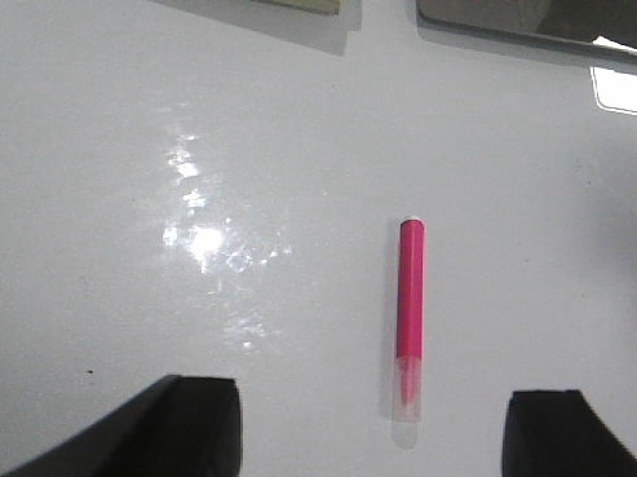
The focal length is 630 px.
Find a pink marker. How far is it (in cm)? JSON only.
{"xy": [411, 255], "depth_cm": 39.1}
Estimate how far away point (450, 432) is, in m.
0.361
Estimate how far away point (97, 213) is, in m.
0.371
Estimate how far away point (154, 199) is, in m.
0.384
